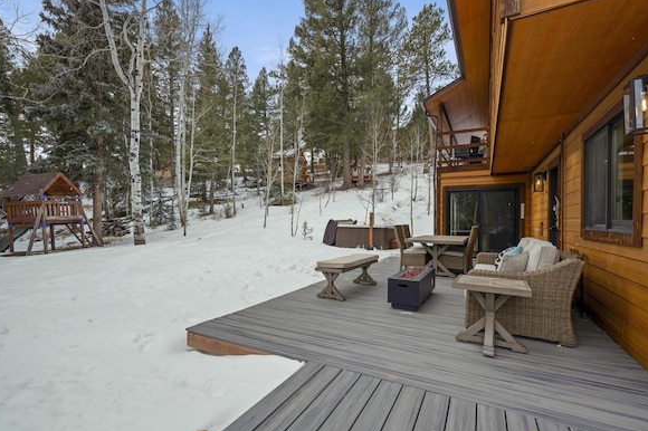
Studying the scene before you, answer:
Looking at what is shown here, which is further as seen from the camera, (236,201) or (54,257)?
(236,201)

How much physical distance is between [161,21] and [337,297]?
13490mm

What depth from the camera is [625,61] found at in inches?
91.8

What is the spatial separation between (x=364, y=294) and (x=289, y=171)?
55.2ft

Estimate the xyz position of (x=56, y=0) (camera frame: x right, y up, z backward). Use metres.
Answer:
(-9.28, 7.46, -10.44)

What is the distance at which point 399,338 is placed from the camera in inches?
107

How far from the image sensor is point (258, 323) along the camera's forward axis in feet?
10.3

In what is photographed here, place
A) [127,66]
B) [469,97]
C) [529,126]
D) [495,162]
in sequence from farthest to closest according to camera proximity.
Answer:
[127,66] → [469,97] → [495,162] → [529,126]

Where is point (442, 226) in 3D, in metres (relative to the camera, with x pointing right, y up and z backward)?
(3.27, -0.29, -8.07)

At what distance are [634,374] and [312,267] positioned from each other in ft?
16.3

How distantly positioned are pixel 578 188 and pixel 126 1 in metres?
13.2

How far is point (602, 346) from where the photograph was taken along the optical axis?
248 centimetres

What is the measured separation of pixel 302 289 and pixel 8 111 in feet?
58.4

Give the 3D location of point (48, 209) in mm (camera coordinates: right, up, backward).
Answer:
(-7967, 178, -8687)

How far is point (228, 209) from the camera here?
16.1m

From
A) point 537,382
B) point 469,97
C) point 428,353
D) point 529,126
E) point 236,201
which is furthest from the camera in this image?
point 236,201

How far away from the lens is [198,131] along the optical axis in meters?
14.4

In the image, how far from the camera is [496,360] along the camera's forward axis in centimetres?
230

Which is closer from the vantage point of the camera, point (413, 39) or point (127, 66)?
point (127, 66)

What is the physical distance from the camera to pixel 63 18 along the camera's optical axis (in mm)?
10717

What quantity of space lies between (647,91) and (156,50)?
563 inches

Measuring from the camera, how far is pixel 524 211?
7.13m

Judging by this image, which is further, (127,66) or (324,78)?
(324,78)
